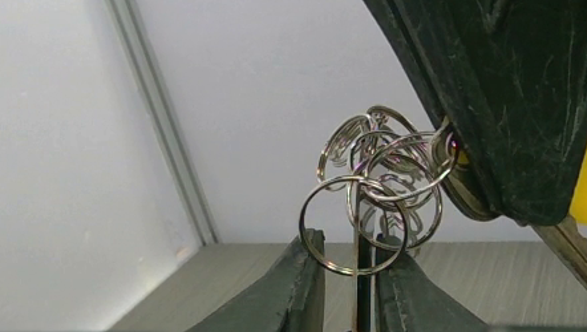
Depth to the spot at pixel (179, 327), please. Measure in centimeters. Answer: Around 76.3 cm
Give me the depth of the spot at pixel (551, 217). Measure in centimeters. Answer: Around 9.7 cm
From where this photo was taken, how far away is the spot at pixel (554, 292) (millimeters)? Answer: Around 595 mm
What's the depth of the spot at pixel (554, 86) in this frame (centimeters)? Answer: Around 9.4 cm
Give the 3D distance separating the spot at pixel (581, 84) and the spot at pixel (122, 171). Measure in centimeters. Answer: Around 85.8 cm
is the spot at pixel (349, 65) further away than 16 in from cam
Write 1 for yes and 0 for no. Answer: 1
